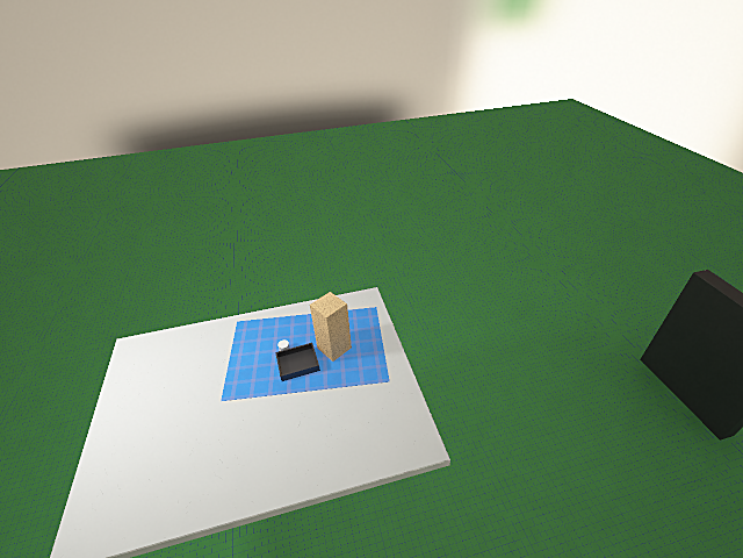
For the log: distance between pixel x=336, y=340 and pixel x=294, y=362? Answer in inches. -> 5.7
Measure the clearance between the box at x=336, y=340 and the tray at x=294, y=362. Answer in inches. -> 0.4
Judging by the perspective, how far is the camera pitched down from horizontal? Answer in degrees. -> 40
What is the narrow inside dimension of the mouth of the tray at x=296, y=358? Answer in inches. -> 3.2
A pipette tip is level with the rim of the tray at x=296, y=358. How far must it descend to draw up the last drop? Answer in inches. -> 0.8
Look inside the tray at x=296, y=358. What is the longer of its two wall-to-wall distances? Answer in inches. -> 3.9
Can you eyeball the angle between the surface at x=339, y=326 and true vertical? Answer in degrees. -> 0
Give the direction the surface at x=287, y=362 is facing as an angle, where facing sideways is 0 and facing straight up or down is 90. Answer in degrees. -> 89
